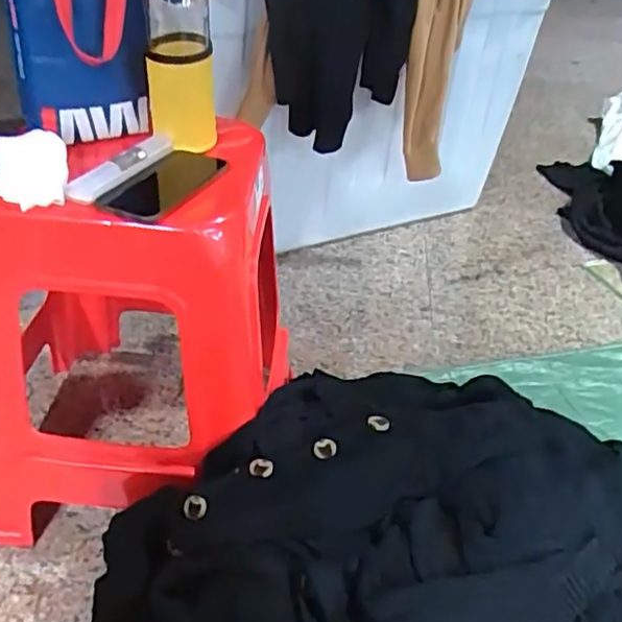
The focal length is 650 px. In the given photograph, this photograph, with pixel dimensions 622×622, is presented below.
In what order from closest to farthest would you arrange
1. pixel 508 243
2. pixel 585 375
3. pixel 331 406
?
pixel 331 406 < pixel 585 375 < pixel 508 243

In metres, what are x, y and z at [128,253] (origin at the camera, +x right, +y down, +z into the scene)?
(-0.186, -0.059, 0.662)

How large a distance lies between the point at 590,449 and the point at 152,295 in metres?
0.568

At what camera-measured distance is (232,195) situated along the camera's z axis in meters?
0.704

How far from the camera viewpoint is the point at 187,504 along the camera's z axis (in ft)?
2.381

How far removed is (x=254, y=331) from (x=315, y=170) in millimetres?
551

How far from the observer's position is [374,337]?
126.5 cm

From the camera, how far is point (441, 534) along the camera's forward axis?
0.696 m

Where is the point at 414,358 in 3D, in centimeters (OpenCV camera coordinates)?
(19.7, 9.0, 124.7)

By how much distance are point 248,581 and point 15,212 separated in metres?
0.441

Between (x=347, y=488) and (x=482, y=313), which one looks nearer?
(x=347, y=488)

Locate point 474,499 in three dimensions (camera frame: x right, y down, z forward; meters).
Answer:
(0.180, 0.208, 0.726)

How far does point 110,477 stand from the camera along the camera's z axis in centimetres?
80.3

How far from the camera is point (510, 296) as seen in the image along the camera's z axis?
140.6cm

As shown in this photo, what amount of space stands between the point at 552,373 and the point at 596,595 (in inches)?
22.33

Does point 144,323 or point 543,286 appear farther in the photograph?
point 543,286

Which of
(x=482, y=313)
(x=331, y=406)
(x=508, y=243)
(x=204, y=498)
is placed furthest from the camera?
(x=508, y=243)

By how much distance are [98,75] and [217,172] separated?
16.4 cm

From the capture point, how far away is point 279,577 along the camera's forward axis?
661mm

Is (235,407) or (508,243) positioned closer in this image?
(235,407)

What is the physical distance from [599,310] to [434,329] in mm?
361

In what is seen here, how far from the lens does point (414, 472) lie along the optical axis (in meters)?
0.756

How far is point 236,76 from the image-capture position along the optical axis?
108.5cm
